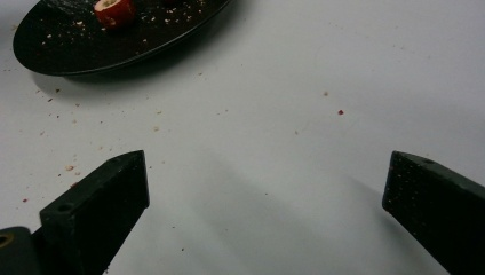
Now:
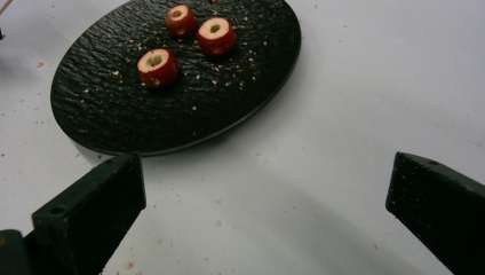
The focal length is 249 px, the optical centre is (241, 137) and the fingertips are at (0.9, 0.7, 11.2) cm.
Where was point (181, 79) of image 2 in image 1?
[137, 23]
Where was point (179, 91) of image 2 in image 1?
[134, 31]
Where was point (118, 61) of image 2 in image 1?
[83, 14]
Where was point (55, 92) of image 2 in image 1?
[18, 37]
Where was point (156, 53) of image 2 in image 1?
out of view
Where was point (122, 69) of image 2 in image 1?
[86, 20]
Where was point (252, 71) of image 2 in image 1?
[200, 7]
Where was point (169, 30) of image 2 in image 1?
out of view
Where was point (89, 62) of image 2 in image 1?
[55, 15]
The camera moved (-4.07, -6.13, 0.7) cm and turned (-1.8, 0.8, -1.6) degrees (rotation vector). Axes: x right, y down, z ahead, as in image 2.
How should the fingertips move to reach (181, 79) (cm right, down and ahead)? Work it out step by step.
In image 1: (137, 23)
Lens distortion: small
Without the rotation = (137, 23) rotated by (1.8, -0.8, 1.6) degrees = (135, 10)
Disparity in y = 10 - 79 = -69 px
Pixels from centre = 10 - 137 = -127 px
Depth = (focal length * move down - pixels from centre * move ahead) / disparity = (249 * (-6.13) - (-127) * 0.7) / (-69) = (-1526.37 - (-88.9)) / (-69) = -1437.47 / (-69) = 20.8 cm
Right of the camera = (x - centre x) * depth / focal length = (181 - 241) * 20.8 / 249 = -5.0 cm
Down from the camera = (y - centre y) * depth / focal length = (79 - 137) * 20.8 / 249 = -4.8 cm
From the fingertips = (right, down, depth) - fingertips = (-5.0, -4.8, 20.8) - (0.9, 0.7, 11.2) = (-5.9, -5.5, 9.6) cm
Between the fingers? no
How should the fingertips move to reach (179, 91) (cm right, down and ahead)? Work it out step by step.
In image 1: (134, 31)
Lens distortion: small
Without the rotation = (134, 31) rotated by (1.8, -0.8, 1.6) degrees = (131, 18)
Disparity in y = 18 - 91 = -73 px
Pixels from centre = 18 - 137 = -119 px
Depth = (focal length * move down - pixels from centre * move ahead) / disparity = (249 * (-6.13) - (-119) * 0.7) / (-73) = (-1526.37 - (-83.3)) / (-73) = -1443.07 / (-73) = 19.8 cm
Right of the camera = (x - centre x) * depth / focal length = (179 - 241) * 19.8 / 249 = -4.9 cm
Down from the camera = (y - centre y) * depth / focal length = (91 - 137) * 19.8 / 249 = -3.7 cm
From the fingertips = (right, down, depth) - fingertips = (-4.9, -3.7, 19.8) - (0.9, 0.7, 11.2) = (-5.8, -4.4, 8.6) cm
Between the fingers? no
